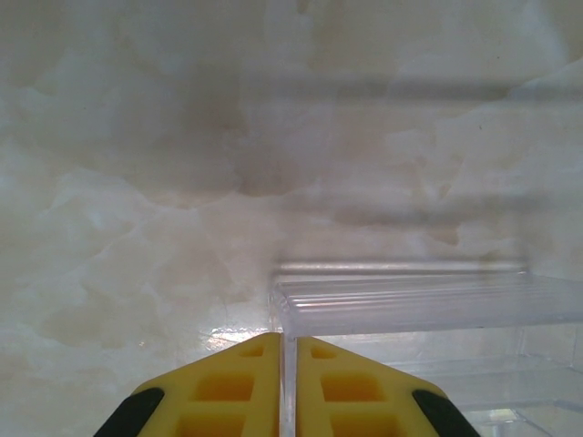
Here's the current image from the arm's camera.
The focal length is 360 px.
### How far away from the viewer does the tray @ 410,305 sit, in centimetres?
14.8

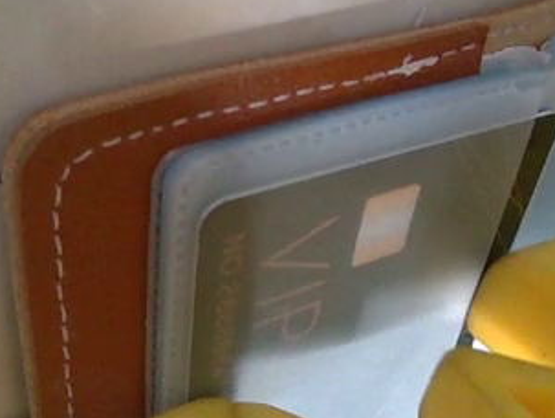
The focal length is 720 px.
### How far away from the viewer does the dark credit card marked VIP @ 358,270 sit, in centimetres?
9.3

